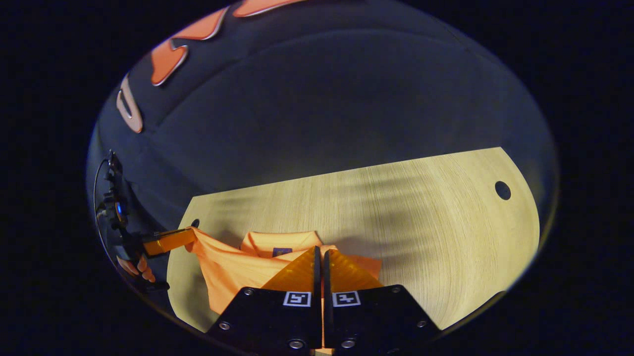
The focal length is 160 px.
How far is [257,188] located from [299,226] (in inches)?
7.39

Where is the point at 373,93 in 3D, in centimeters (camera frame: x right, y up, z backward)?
(7.5, 13.6, -17.3)

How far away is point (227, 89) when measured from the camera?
16.4cm

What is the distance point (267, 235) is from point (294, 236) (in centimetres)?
6.1

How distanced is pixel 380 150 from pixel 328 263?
0.244m

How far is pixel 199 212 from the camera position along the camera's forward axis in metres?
0.405

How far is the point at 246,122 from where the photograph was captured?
0.225m

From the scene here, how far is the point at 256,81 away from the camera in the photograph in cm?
16.0

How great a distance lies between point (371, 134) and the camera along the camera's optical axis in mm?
243

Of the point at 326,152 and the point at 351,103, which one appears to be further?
the point at 326,152

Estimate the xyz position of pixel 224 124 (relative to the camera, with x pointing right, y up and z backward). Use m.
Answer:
(-0.163, 0.114, -0.224)

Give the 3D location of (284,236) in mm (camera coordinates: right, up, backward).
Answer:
(-60, -110, -265)

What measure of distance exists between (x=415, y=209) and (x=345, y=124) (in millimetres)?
195

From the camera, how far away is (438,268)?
0.468 ft

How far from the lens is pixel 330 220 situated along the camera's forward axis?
27.0cm

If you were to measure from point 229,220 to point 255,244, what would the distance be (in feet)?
0.401

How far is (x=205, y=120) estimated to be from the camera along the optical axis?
210 millimetres

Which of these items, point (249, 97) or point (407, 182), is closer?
point (249, 97)

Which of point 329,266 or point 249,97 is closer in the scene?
point 329,266

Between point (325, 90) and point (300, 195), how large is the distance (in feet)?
0.773

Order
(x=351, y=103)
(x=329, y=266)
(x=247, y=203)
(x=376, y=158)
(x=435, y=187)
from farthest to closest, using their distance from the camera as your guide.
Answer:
1. (x=247, y=203)
2. (x=376, y=158)
3. (x=435, y=187)
4. (x=351, y=103)
5. (x=329, y=266)

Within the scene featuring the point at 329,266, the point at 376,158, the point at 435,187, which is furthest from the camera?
the point at 376,158

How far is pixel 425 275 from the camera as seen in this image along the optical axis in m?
0.144
